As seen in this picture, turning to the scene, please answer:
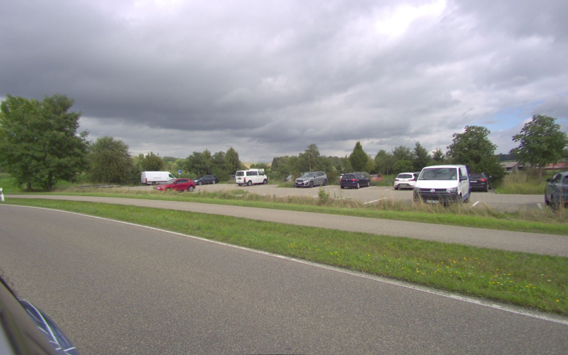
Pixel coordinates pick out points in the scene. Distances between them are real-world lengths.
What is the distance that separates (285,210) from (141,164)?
55670mm

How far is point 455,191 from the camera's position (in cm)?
1276

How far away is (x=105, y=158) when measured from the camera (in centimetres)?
4733

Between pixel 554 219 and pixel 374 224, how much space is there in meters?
6.17

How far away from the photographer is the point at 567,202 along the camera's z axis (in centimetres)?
1011

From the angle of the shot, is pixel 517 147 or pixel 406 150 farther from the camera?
pixel 406 150

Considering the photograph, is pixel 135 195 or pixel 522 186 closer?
pixel 522 186

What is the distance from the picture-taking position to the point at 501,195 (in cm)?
1896

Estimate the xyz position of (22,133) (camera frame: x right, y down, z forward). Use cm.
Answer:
(-2806, -452, 3214)

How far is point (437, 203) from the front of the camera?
12.6 metres

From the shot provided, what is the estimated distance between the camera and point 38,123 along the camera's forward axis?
104ft

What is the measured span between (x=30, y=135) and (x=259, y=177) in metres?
25.6

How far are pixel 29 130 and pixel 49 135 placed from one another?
7.49m

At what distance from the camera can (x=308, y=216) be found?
11773 millimetres

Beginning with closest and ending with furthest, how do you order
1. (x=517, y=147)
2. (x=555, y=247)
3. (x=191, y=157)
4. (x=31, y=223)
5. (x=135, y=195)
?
(x=555, y=247)
(x=31, y=223)
(x=517, y=147)
(x=135, y=195)
(x=191, y=157)

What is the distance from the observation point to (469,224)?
30.2ft

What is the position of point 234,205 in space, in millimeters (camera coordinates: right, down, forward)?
(-2513, 1556, 16445)

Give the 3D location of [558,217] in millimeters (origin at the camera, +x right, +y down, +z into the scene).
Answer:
(9498, 1350, 10038)

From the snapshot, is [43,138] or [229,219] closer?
[229,219]

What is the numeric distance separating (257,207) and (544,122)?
21414mm

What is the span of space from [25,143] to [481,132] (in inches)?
1826

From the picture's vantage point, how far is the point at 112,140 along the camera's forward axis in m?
48.4

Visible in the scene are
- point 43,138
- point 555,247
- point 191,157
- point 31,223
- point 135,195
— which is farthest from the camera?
point 191,157
